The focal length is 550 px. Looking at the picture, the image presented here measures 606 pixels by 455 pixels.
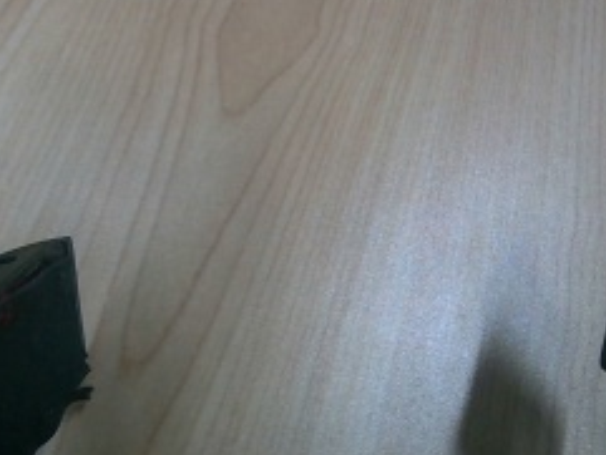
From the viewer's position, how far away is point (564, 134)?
0.437 ft

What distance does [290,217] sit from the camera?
0.378 feet

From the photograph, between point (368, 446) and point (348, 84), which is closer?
point (368, 446)

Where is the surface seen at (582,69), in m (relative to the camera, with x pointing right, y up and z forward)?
(0.072, 0.041, 0.143)

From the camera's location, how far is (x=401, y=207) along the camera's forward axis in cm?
11.9

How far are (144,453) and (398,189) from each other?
0.074 m

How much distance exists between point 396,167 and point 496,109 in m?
0.032

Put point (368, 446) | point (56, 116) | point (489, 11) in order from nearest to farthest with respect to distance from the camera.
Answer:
1. point (368, 446)
2. point (56, 116)
3. point (489, 11)

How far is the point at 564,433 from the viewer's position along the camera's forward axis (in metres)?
0.103

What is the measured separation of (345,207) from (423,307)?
2.7 centimetres

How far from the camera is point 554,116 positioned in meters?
0.135

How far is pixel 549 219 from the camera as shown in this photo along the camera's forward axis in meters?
0.123

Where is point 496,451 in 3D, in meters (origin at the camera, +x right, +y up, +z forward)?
(0.036, -0.042, 0.101)

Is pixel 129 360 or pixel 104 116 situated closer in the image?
pixel 129 360

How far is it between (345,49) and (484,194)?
0.049 metres

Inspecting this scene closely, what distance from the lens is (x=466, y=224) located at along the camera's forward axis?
12.0 cm

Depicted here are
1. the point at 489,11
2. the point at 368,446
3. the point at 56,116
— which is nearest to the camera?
the point at 368,446

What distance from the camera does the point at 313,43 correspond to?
135 mm

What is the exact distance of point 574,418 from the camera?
105mm

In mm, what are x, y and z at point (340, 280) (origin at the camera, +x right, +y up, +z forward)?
(8, -11, 111)

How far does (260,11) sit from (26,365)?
0.336ft

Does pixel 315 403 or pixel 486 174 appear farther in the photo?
pixel 486 174
